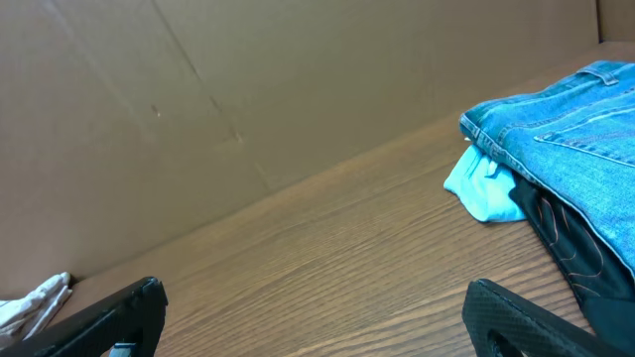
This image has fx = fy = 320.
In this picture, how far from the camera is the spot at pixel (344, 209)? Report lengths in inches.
18.9in
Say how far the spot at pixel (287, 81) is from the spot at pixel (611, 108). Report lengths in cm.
43.7cm
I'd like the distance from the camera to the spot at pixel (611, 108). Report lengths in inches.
13.1in
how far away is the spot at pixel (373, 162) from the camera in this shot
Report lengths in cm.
57.4cm
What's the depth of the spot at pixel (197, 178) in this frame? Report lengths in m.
0.630m
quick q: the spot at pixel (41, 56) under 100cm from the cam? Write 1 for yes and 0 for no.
1
